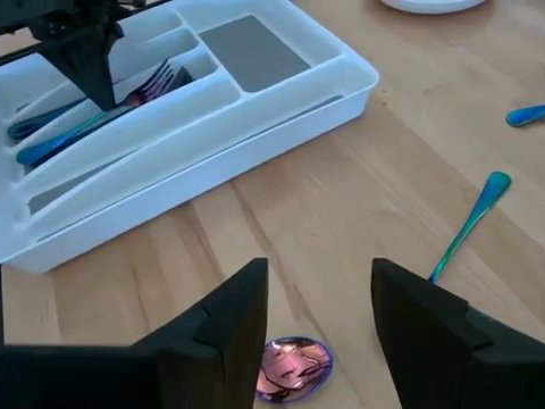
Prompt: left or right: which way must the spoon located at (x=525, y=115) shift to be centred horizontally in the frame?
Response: Left.

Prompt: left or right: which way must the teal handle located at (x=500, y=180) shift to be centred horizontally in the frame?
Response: Left.

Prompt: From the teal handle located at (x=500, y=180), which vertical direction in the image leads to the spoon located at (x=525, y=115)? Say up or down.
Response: Up.

